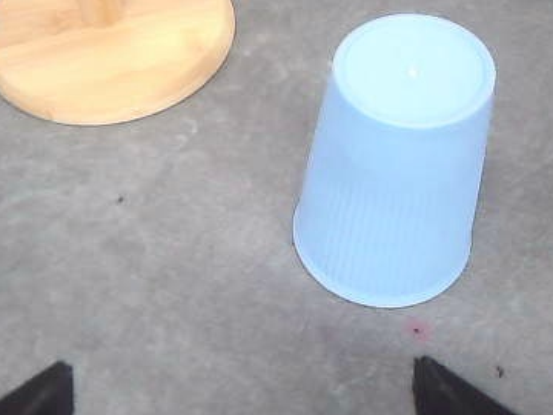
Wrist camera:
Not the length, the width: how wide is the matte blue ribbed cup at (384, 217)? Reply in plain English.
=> A gripper closing on the matte blue ribbed cup at (384, 217) needs an opening of about 67 mm.
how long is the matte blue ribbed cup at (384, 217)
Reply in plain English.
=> From one end to the other, the matte blue ribbed cup at (384, 217) is roughly 124 mm.
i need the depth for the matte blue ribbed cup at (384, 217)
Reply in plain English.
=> In this image, the depth of the matte blue ribbed cup at (384, 217) is roughly 270 mm.
